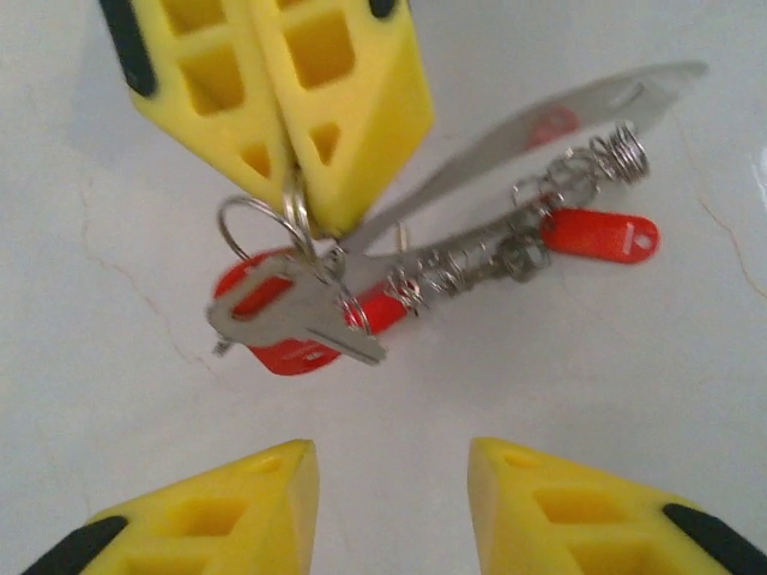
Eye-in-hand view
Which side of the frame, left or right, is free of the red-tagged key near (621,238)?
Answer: left
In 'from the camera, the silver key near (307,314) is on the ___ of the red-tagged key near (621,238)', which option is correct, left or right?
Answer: left
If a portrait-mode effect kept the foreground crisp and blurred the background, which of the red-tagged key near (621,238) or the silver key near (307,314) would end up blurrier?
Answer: the red-tagged key
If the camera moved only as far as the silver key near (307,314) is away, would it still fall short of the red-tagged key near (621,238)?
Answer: yes
